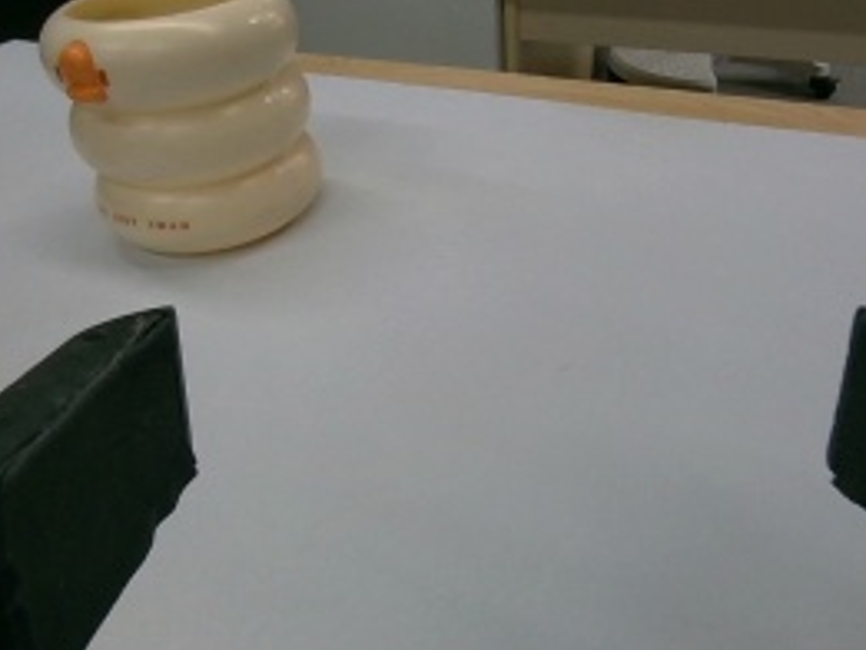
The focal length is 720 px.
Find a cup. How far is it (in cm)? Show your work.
Location: (190, 111)
Endpoints: (71, 138), (305, 91)
Size in the image = sqrt((305 - 71)^2 + (138 - 91)^2) = 239 px
Physical size ≈ 9.7 cm
Distance = focal length * physical size / size in the image = 720 * 9.7 / 239 = 29.2 cm
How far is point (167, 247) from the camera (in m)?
0.303
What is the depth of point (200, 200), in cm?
29.5
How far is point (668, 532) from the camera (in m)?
0.184
